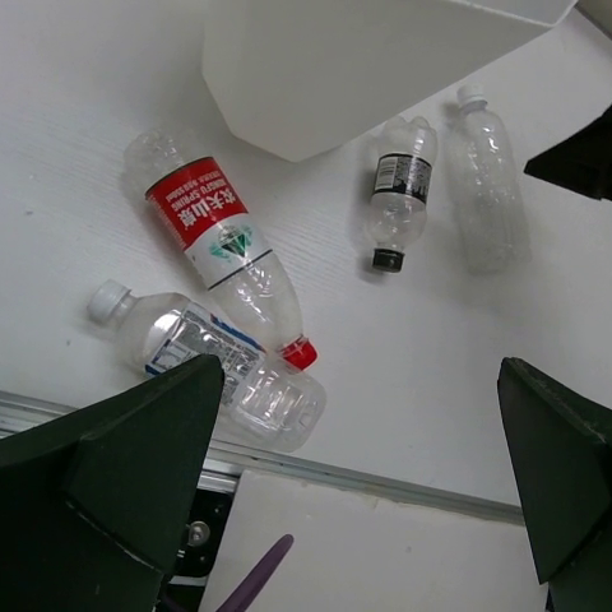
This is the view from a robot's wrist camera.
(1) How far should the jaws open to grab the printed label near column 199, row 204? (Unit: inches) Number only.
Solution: 2.3
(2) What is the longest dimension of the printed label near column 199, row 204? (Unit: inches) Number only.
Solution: 3.5
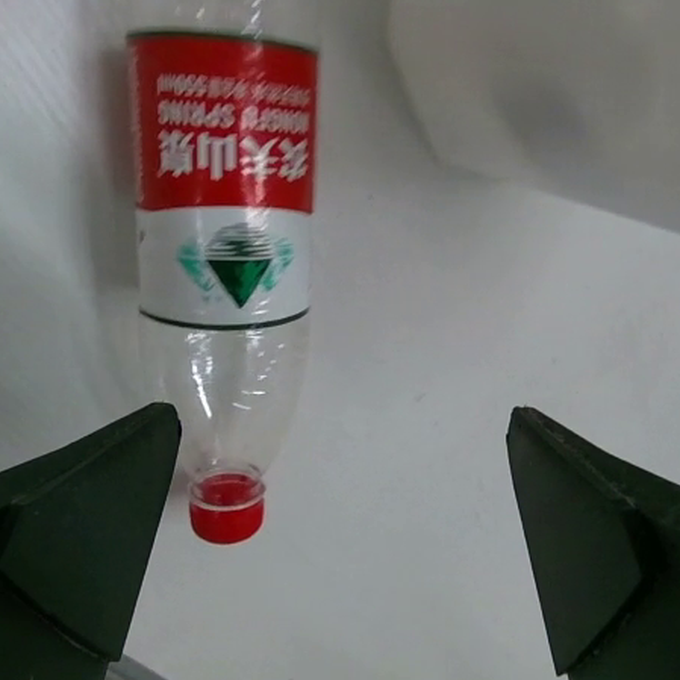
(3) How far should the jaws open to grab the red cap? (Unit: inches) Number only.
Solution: 1.2
